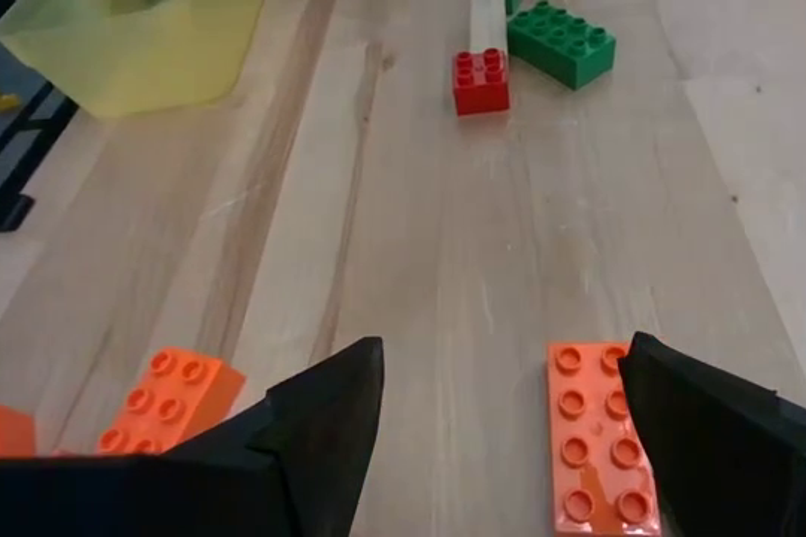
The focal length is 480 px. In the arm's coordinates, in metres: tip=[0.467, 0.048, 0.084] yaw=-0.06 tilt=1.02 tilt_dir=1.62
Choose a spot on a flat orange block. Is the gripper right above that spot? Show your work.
Flat orange block: pixel (600, 439)
Spot straight below the gripper: (528, 460)
Offset right in the image ≈ 0.025 m
Offset up in the image ≈ 0.001 m
Image right, in the arm's axes = (cos(yaw), sin(yaw)) = (cos(-0.06), sin(-0.06)) = (0.998, -0.060)
Image up, in the arm's axes = (-sin(yaw), cos(yaw)) = (0.060, 0.998)
Move = offset right × image right + offset up × image up = 0.025 × (0.998, -0.060) + 0.001 × (0.060, 0.998) = (0.025, -0.001) m
Goal = tip + move = (0.467, 0.048) + (0.025, -0.001) = (0.492, 0.047) m
Distance to move = √(0.025² + (-0.001)²) = 0.025 m
Lined up (within 0.02 m)? 0.025 ≥ 0.02, so no
